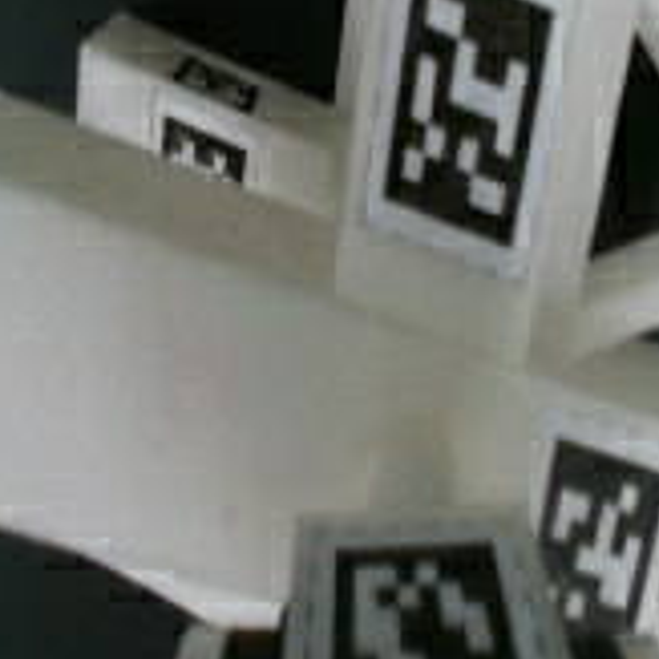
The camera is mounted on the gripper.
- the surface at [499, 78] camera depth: 89 millimetres
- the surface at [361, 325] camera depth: 94 millimetres
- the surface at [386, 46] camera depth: 88 millimetres
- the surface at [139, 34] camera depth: 174 millimetres
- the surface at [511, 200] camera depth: 92 millimetres
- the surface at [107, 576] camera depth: 216 millimetres
